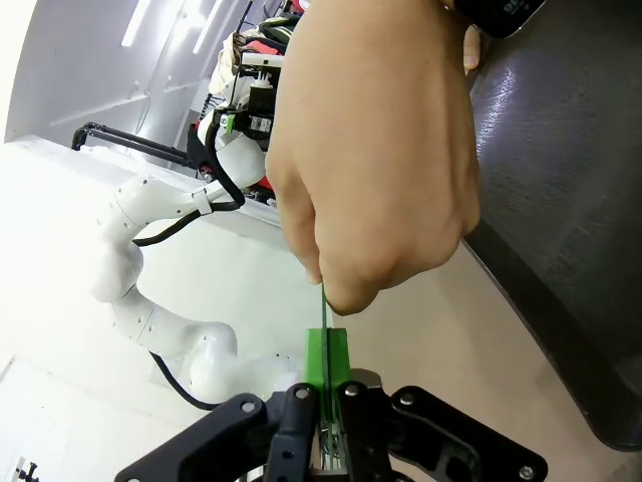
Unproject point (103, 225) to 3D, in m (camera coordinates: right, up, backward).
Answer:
(-0.455, 0.048, -0.661)

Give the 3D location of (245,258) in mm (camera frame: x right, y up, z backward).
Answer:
(-400, -52, -1870)

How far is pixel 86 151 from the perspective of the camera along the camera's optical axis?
1787mm

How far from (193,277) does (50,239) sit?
0.935 metres

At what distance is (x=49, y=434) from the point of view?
6.870 ft

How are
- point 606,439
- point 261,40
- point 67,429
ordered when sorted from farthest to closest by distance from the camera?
point 67,429
point 261,40
point 606,439

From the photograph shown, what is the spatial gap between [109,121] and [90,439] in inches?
111.96

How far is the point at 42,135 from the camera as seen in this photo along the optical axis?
5.895ft

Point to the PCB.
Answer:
(323, 304)

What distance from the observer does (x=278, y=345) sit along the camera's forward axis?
2.097 m

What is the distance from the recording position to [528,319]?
0.994 feet

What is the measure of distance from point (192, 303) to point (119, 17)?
2.267 meters

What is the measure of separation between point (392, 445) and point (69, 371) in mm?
2924

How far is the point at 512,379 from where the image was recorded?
30.6cm

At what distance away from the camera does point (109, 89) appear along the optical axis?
8.333 ft

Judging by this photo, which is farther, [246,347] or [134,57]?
[134,57]

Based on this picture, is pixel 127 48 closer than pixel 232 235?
No

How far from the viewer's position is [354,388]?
0.352 feet
